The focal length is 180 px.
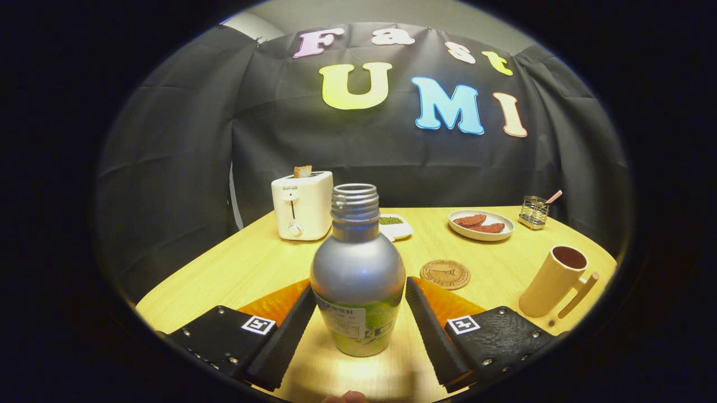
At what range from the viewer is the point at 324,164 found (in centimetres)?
69.5

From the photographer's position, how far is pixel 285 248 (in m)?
0.37

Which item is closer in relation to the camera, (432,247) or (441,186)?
(432,247)

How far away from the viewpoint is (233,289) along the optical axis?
21.8cm

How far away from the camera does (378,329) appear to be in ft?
0.36

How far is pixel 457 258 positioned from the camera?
315 millimetres

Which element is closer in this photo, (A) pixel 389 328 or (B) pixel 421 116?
(A) pixel 389 328

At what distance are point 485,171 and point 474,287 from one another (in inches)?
26.81

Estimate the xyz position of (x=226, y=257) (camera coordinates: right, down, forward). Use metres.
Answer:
(-0.307, 0.124, 0.307)

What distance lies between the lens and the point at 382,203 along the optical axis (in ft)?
2.41

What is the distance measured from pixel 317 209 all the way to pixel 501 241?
450mm

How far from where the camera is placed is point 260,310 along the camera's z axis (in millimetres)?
85

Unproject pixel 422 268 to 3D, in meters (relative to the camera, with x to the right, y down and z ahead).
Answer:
(0.098, 0.118, 0.288)

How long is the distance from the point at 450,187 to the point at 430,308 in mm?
718

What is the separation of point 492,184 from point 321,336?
0.89 m

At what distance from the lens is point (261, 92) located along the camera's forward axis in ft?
1.91

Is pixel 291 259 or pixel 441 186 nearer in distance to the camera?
pixel 291 259
